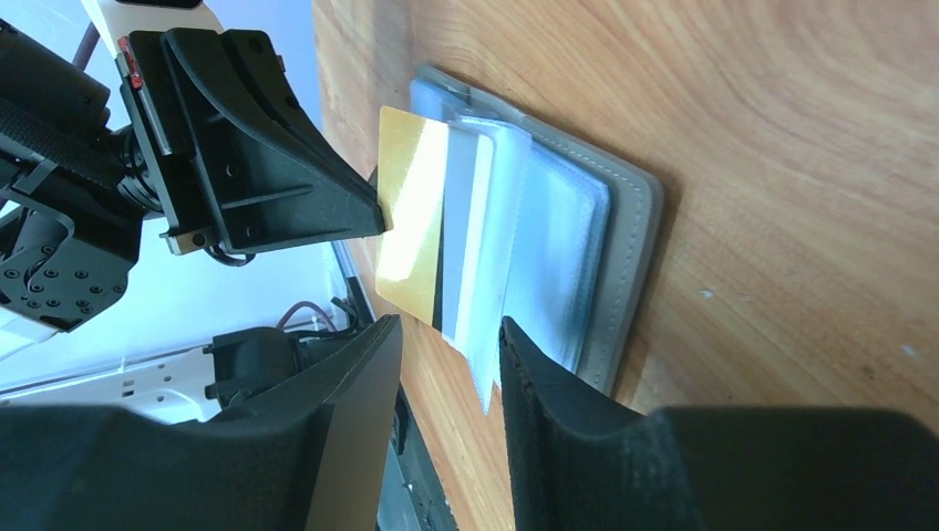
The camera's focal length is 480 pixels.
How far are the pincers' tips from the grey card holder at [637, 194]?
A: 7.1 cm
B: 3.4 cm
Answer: A
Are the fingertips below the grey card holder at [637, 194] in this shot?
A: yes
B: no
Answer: A
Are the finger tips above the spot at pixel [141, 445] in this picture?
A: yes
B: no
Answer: A
